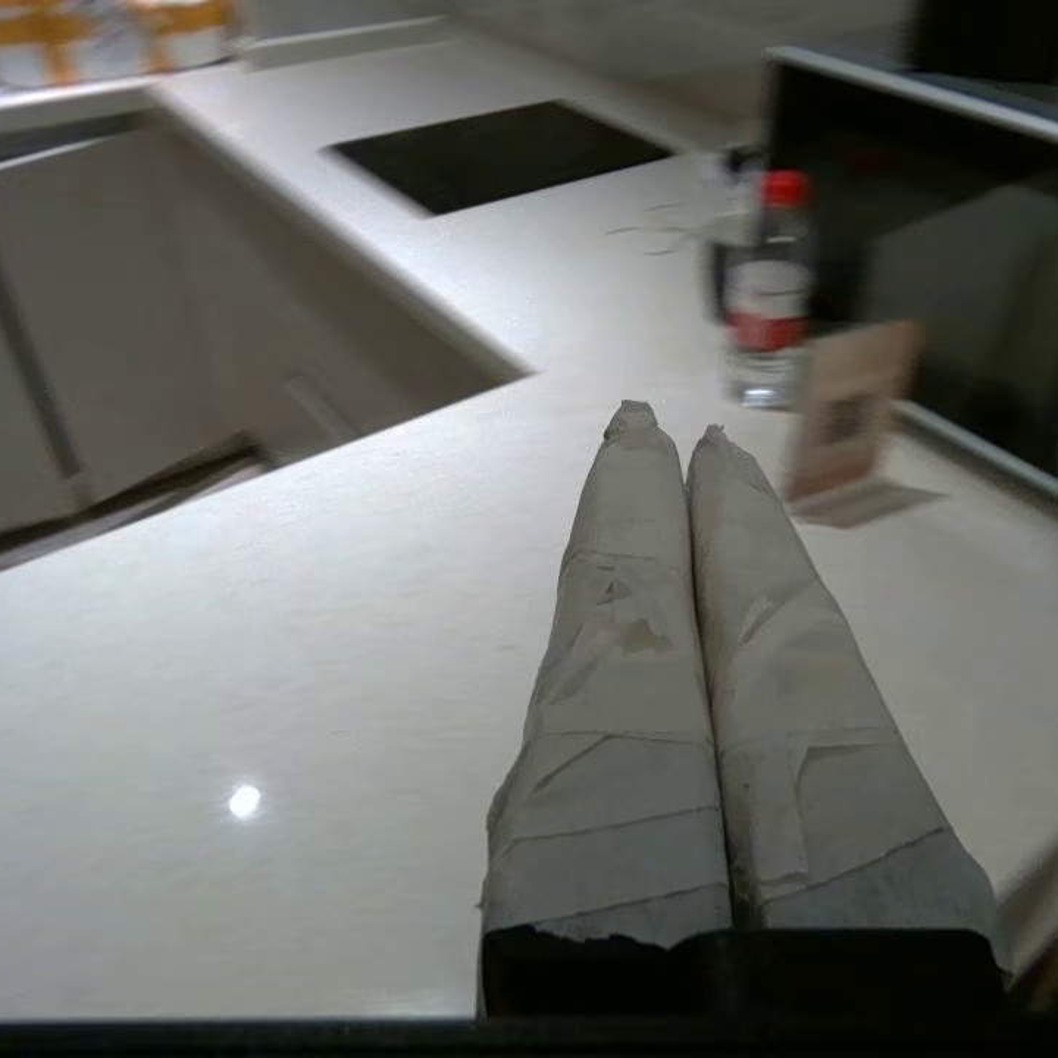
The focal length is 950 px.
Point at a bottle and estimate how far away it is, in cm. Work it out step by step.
Pixel: (769, 269)
Edge pixels: (762, 406), (775, 171)
Apparent span = sqrt((775 - 762)^2 + (406 - 171)^2) = 235 px
Actual span: about 19.6 cm
Depth = focal length * actual span / apparent span = 950 * 19.6 / 235 = 79.2 cm
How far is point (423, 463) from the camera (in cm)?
77.0
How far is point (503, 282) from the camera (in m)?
0.998
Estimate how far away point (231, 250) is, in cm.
153.2
